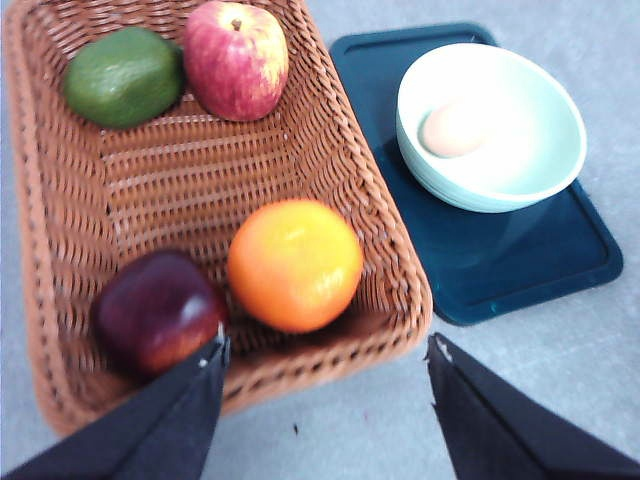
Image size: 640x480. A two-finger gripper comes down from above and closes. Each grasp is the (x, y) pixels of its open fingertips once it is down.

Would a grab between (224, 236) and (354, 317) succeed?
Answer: Yes

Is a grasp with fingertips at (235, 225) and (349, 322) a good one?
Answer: Yes

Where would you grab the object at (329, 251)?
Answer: [[217, 249], [366, 290]]

